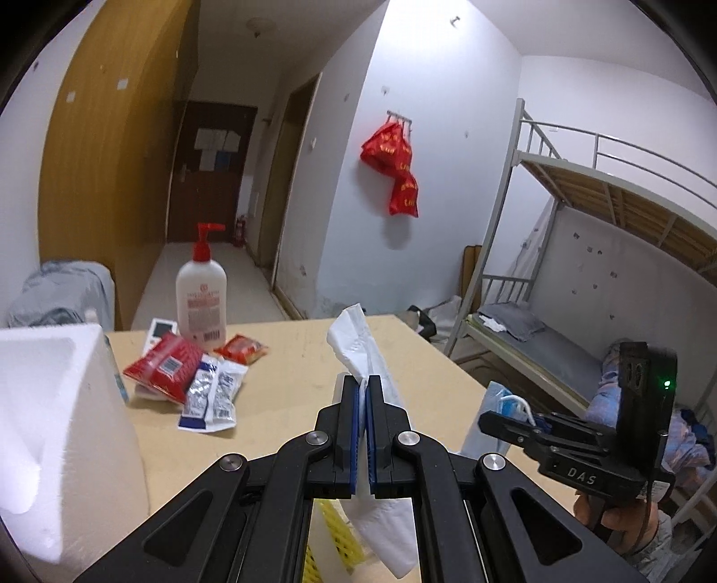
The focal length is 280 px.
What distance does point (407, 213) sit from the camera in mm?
1716

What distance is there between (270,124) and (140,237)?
87.02 inches

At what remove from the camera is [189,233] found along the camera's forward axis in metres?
3.27

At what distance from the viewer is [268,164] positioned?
8.886 feet

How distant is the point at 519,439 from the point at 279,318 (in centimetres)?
204.7

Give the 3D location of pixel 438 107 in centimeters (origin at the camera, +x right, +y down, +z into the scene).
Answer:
(55.7, -145.2, 151.0)

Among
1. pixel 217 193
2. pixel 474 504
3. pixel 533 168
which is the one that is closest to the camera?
pixel 474 504

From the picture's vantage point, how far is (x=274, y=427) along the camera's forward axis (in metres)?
0.31

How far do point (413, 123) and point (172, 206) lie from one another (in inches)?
129.39

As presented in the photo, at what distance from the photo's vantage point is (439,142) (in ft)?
5.45

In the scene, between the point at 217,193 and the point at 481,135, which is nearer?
the point at 481,135

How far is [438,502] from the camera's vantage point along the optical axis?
54mm

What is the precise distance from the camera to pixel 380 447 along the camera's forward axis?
7.6 cm

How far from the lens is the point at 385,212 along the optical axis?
1.73 metres

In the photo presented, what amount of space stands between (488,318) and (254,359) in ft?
4.99

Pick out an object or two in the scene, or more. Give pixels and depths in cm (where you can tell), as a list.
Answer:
- wooden table (287, 404): 34.8 cm
- white paper tissue (359, 341): 12.9 cm
- mask (507, 404): 18.9 cm
- bunk bed (549, 357): 132.7 cm
- pump bottle (200, 296): 35.0 cm
- white foam block (49, 431)

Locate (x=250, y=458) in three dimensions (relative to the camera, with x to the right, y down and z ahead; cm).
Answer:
(-12.1, 16.0, 25.6)
